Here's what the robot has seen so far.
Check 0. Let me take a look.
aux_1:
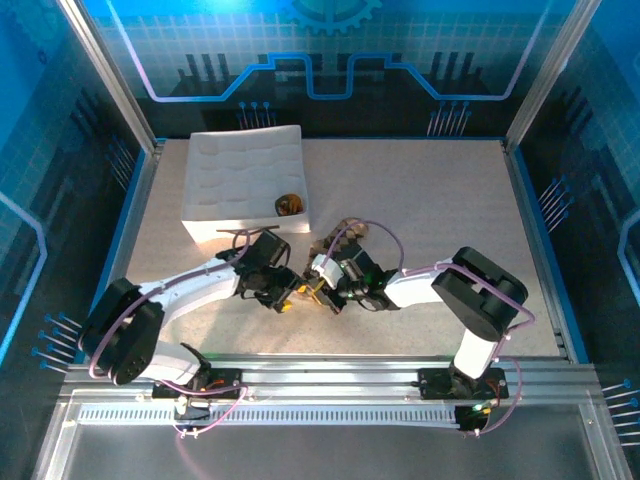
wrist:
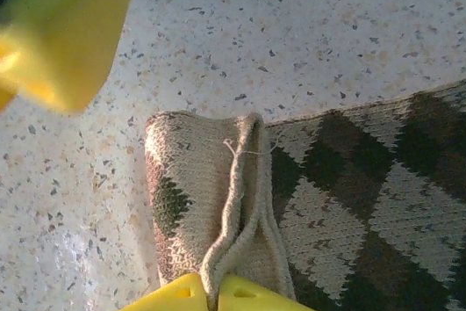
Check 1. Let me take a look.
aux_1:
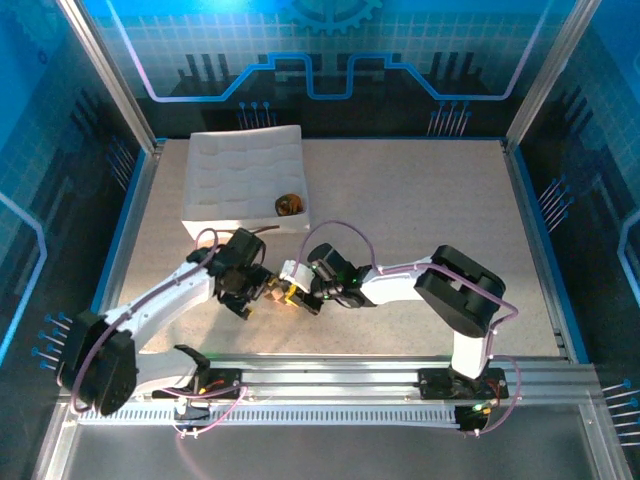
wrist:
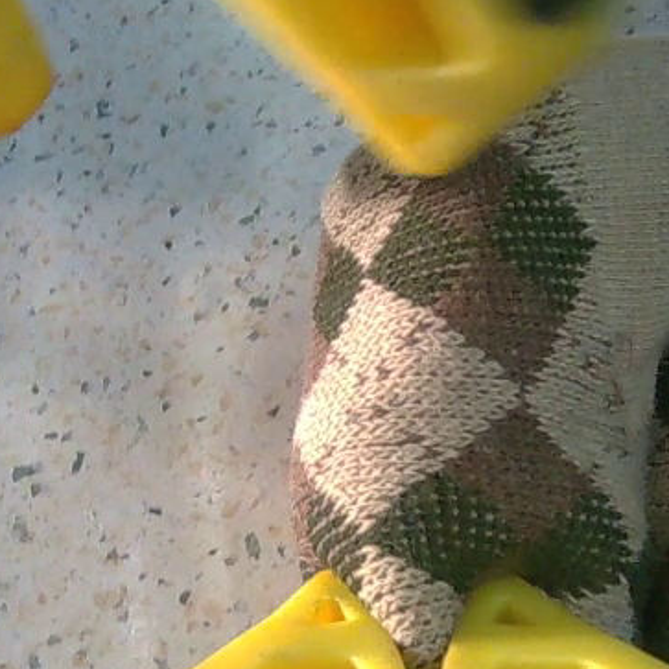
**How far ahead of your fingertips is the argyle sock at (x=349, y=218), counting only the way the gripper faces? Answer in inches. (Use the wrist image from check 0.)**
~0.6 inches.

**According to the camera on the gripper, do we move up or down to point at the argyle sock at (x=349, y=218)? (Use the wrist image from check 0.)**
Up.

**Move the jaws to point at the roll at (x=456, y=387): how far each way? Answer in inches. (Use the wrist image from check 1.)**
0.1 inches right; 1.3 inches up.

